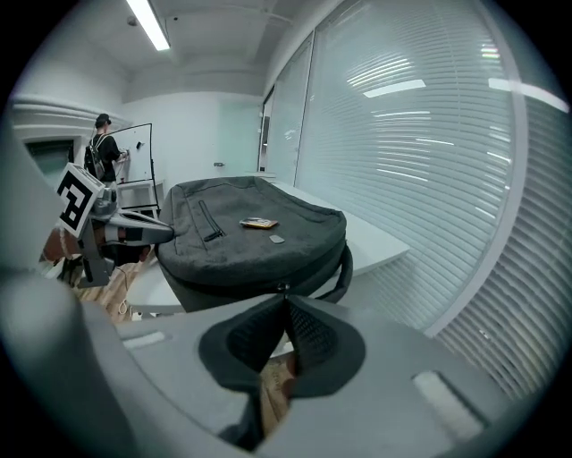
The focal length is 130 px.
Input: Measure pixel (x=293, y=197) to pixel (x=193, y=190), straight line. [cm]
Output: 28.5 cm
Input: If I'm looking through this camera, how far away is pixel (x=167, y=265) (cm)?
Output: 11.3 cm
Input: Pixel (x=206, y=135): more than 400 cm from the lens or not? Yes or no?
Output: No
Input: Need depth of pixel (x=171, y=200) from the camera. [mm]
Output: 265 mm
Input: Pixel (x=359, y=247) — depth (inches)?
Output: 11.5 in
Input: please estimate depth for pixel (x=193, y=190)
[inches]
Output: 12.7 in
